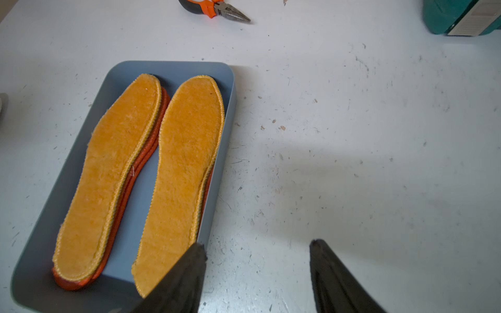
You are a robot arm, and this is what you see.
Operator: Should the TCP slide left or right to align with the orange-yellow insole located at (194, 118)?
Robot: left
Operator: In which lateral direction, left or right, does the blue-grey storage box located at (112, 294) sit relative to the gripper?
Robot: I'd say left.
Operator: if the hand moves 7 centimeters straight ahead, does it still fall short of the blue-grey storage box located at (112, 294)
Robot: No.
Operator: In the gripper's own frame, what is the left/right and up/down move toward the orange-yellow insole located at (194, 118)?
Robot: It's 7.5 centimeters left and 2.9 centimeters up in the gripper's frame.
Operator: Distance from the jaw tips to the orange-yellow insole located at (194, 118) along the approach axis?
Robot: 14.5 centimeters along the approach axis.
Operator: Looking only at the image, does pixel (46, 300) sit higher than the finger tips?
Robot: No.
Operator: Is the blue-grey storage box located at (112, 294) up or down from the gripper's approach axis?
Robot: Go down.
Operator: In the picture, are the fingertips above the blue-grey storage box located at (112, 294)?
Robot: Yes.
